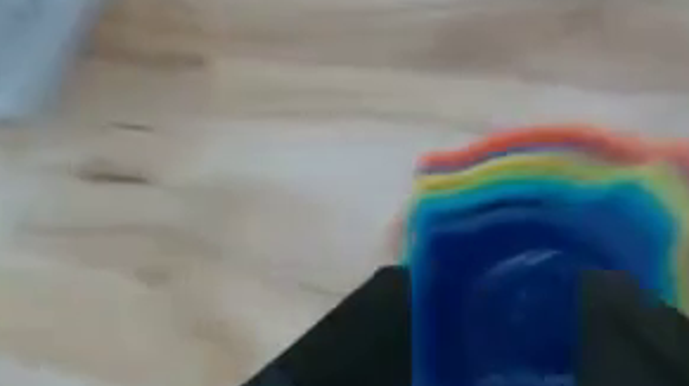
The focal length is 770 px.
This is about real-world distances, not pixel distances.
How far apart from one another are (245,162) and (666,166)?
14.7 cm

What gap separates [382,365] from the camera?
8.1cm

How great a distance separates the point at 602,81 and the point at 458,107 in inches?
1.84

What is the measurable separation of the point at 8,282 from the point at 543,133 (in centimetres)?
23.2

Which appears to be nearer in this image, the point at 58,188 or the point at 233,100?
the point at 233,100

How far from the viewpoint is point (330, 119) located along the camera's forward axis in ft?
0.883

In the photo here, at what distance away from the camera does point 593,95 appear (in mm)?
226

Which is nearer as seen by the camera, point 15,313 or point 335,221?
point 335,221

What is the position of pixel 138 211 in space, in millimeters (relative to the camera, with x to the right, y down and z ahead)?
(-78, 7, 306)

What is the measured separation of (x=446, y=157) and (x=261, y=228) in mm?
74

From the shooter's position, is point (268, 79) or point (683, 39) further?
point (268, 79)

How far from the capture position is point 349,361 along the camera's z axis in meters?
0.075

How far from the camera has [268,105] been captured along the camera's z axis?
28.2 centimetres

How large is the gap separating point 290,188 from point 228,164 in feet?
0.091

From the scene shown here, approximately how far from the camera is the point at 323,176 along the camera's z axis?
0.883 ft

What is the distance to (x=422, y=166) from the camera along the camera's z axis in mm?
251

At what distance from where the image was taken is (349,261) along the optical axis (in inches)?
10.30

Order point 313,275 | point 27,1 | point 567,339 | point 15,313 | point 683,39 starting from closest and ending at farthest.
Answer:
point 567,339, point 683,39, point 313,275, point 27,1, point 15,313

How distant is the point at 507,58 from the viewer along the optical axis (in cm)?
24.0

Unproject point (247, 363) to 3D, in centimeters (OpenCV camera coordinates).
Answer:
(-3.3, 6.0, 27.8)

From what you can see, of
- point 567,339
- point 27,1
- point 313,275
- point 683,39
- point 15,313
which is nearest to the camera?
point 567,339

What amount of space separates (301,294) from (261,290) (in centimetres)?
1.6

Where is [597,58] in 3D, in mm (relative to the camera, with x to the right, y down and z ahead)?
(77, -41, 226)
